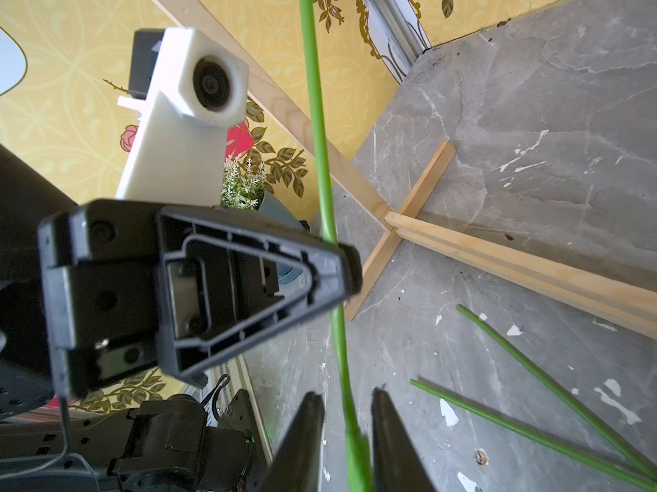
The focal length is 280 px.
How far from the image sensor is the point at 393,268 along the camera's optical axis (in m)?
0.36

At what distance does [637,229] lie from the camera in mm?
206

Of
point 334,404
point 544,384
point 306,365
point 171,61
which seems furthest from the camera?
point 306,365

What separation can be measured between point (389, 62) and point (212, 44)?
0.64 m

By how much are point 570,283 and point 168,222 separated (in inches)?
9.46

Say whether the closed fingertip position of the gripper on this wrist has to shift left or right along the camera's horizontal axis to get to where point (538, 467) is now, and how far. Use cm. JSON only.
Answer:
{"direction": "right", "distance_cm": 13.9}

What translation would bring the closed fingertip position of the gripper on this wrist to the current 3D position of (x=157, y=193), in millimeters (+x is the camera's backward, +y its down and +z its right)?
(-22, -71, -74)

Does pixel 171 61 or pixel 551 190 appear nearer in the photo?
pixel 171 61

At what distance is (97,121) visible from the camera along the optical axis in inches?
18.08

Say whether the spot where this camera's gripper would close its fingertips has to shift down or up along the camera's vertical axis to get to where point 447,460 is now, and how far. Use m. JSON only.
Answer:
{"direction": "down", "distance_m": 0.113}

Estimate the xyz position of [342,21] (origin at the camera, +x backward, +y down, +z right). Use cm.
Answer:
(-57.7, -43.5, 3.0)

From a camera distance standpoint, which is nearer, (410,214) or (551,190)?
(551,190)

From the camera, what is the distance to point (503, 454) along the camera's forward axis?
199 mm

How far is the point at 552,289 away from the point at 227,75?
0.25 m

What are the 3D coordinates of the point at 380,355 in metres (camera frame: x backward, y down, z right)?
(-0.314, 0.117, 0.060)

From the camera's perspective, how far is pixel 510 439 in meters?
0.20

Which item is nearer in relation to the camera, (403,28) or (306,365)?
(306,365)

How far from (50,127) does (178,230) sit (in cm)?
52.3

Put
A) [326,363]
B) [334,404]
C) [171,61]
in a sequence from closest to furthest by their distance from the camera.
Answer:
[171,61]
[334,404]
[326,363]

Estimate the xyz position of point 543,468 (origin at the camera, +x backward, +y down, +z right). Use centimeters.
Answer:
(-18.1, 14.1, 14.6)

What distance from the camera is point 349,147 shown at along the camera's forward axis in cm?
64.8

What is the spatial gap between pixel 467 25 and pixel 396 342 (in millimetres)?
580

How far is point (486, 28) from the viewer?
486mm

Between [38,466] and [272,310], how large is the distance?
0.32 metres

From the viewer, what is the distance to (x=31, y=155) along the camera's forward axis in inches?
17.22

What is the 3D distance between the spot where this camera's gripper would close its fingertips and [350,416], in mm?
21

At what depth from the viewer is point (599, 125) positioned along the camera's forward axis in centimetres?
26.4
